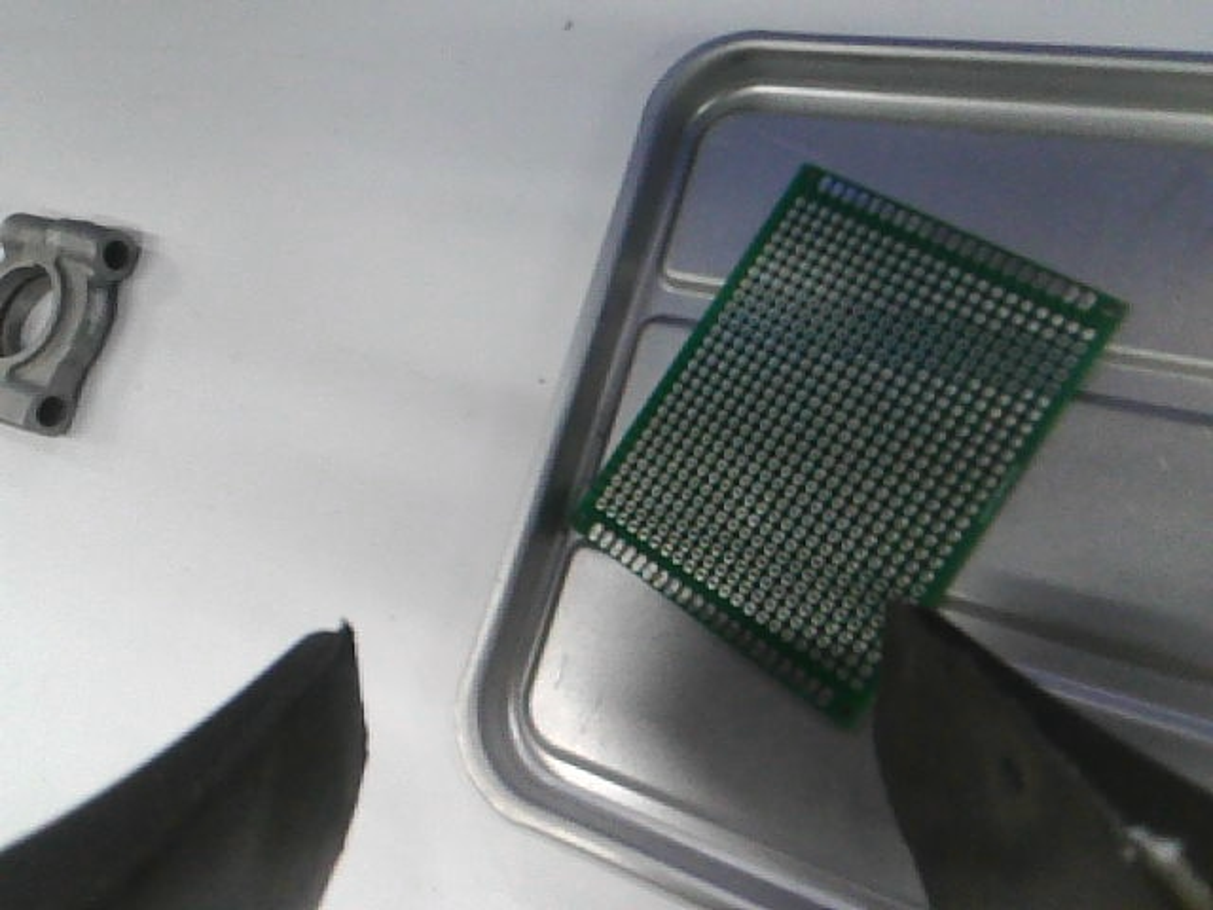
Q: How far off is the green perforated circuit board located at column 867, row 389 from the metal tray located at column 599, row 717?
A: 2.9 inches.
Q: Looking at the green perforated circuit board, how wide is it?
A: 2.4 inches.
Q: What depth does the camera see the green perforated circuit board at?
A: 6.4 inches.
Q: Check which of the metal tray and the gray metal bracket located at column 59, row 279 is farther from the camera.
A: The gray metal bracket.
